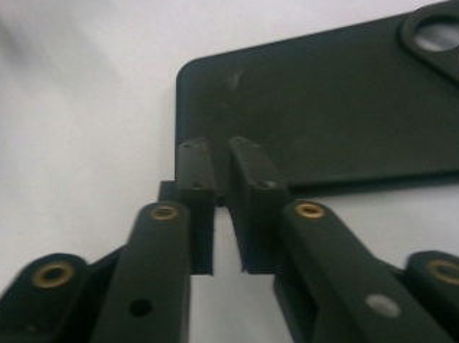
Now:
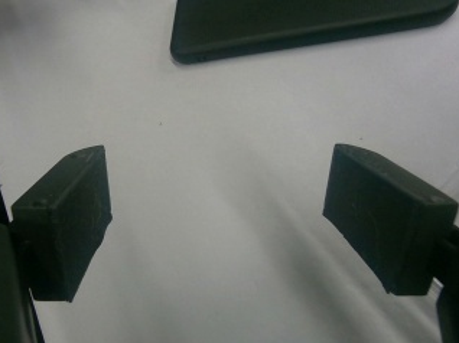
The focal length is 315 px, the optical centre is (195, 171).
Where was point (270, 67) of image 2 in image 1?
hidden
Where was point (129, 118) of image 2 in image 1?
hidden
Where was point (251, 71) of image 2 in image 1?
hidden
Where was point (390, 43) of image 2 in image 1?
out of view
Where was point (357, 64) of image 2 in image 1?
out of view
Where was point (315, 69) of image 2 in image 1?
[413, 238]
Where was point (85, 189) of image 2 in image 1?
on the gripper
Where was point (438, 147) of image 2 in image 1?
out of view
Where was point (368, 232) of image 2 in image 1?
on the gripper
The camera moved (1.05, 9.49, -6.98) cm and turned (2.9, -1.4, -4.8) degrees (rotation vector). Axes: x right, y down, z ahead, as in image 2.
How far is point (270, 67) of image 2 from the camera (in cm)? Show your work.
Same point in image 1: hidden, so can't triangulate
Estimated depth ≈ 18.9 cm
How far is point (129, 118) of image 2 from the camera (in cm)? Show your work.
Same point in image 1: hidden, so can't triangulate
Estimated depth ≈ 20.5 cm
